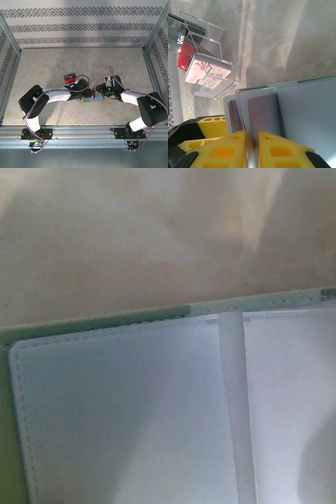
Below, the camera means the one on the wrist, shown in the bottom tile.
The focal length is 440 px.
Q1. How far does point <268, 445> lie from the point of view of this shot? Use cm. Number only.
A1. 10.7

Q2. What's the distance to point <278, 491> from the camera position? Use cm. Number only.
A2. 10.6

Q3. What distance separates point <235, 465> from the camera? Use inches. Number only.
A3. 4.3

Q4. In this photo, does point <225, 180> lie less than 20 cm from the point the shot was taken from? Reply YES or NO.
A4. YES

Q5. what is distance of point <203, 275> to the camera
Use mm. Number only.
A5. 117

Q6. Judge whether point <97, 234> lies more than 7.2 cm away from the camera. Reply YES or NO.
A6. YES

